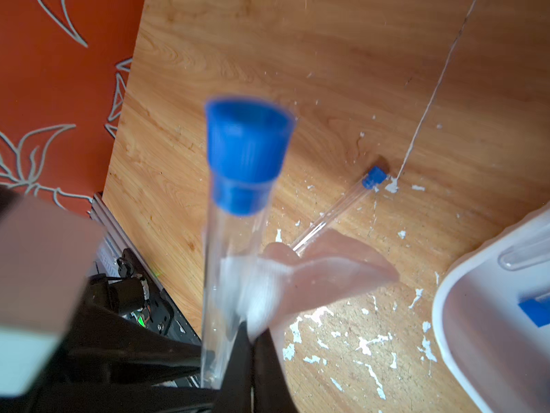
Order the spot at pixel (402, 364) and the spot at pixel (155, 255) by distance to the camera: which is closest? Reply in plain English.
The spot at pixel (402, 364) is nearer.
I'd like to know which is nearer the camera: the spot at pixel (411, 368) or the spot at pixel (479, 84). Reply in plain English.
The spot at pixel (479, 84) is the nearer one.
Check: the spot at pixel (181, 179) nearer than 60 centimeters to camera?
yes
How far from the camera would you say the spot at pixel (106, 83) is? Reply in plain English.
It's 50.3 centimeters away.
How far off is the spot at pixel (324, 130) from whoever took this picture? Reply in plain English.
27.1 centimeters from the camera.
